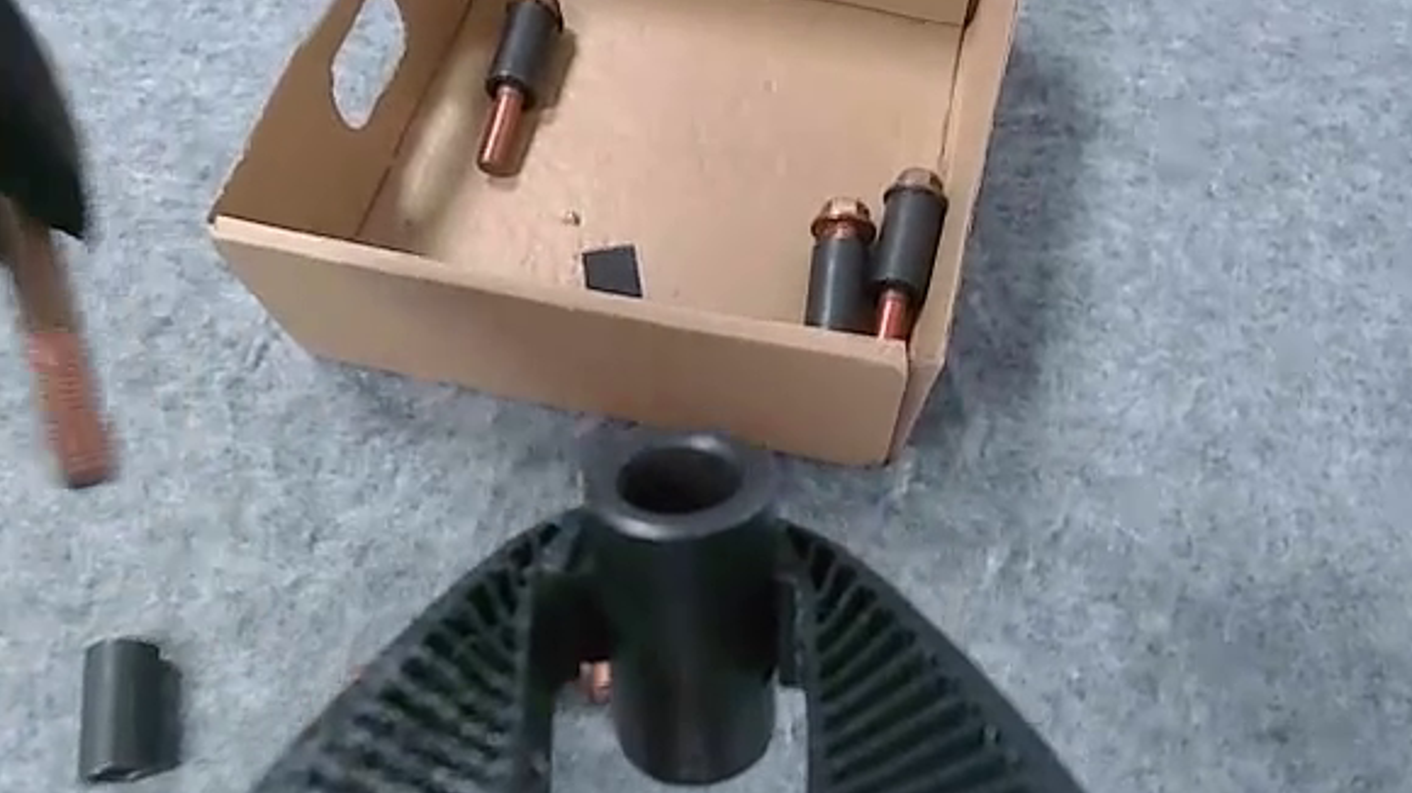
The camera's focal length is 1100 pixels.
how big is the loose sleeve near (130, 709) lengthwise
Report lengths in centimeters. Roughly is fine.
4 cm
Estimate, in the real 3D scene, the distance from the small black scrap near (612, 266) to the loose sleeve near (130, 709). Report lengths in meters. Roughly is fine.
0.18 m
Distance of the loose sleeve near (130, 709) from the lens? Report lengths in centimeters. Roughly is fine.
28 cm
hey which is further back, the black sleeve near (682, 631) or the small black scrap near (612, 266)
the small black scrap
